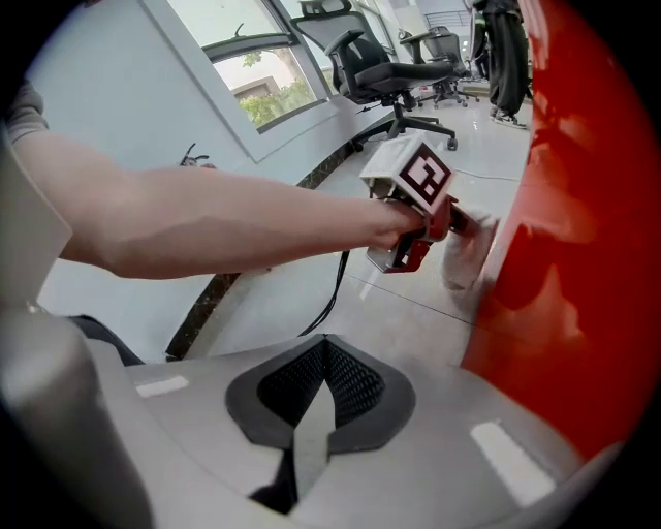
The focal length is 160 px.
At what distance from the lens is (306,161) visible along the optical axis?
747 mm

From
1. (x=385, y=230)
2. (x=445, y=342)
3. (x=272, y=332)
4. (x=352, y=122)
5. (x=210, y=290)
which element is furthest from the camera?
(x=352, y=122)

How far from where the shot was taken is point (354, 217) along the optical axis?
152mm

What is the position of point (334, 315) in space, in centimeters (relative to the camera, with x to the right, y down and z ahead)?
(1.8, 13.8, 38.3)

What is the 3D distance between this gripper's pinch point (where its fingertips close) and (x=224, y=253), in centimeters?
9.6

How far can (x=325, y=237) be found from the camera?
0.146m

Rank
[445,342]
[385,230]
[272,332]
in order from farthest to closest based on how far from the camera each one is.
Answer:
[272,332]
[445,342]
[385,230]

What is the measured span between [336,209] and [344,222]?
1.5 centimetres

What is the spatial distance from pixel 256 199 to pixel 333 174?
908 millimetres

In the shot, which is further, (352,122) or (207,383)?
(352,122)

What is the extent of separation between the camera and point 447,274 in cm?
25.4

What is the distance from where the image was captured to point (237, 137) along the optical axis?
0.482 metres

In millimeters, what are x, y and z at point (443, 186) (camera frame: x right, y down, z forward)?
(129, -83, 140)

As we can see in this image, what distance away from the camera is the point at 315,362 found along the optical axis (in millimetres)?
92

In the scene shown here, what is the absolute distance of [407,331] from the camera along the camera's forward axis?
0.292 m

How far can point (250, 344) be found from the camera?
1.409ft

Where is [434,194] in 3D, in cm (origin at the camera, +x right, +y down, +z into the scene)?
(11.6, -7.2, 14.3)

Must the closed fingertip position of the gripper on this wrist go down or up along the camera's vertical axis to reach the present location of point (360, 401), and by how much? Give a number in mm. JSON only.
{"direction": "down", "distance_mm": 21}

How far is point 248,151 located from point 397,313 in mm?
778

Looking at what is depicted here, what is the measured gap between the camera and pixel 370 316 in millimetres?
345

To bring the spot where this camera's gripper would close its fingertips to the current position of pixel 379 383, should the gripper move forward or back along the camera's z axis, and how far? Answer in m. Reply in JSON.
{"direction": "back", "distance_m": 0.048}

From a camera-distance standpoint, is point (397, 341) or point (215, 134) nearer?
point (397, 341)

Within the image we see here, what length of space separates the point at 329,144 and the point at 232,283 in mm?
939

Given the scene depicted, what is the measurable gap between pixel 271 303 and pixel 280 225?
43.1cm

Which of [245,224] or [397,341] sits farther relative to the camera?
[397,341]

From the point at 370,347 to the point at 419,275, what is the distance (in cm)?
20.7

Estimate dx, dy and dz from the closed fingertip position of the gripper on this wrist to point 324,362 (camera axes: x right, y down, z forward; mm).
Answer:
(6, 18, -8)
